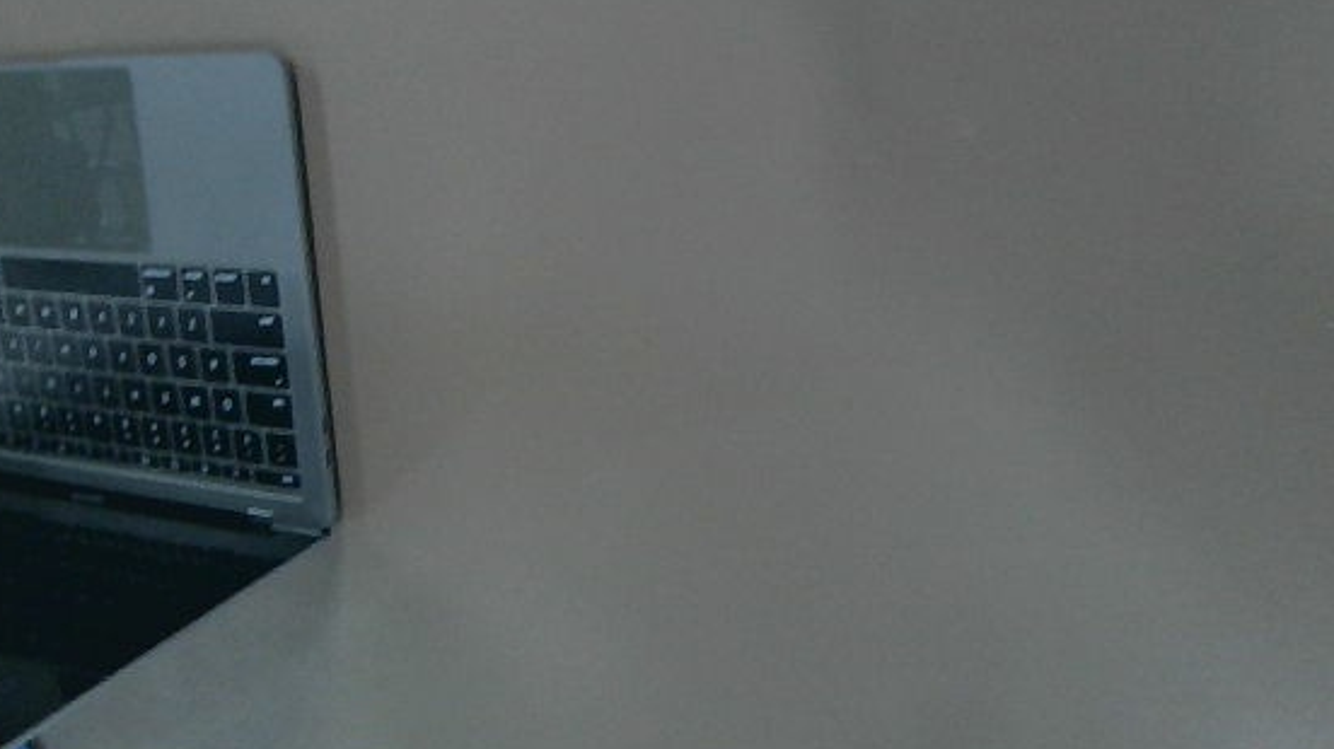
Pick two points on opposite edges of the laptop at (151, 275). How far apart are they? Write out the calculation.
Physical size ≈ 24.6 cm
Edges: (151, 56), (151, 646)
Size in the image = 646 - 56 = 590 px
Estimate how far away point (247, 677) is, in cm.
54.5
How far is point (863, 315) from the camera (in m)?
0.392
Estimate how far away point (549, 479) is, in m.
0.455
